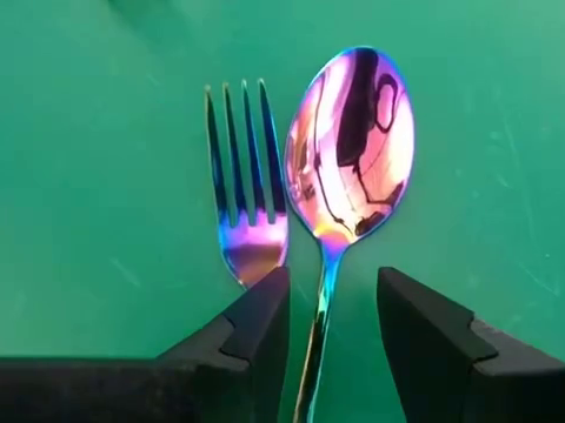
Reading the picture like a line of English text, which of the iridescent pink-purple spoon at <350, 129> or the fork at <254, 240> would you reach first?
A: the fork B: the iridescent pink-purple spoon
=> A
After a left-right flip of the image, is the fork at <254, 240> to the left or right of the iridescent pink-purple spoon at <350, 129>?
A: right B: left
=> A
